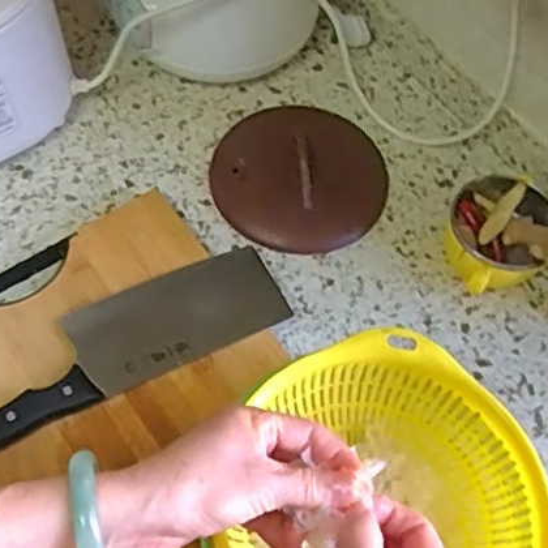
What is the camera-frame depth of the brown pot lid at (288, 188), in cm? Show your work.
Edge pixels: (208, 180), (389, 180)
Real size parallel to the image plane ≈ 17.2 cm
Size in pixels = 389 - 208 = 181 px
Focal length ≈ 740 px
Depth = focal length × real size / size in pixels = 740 × 17.2 / 181 = 70.3 cm
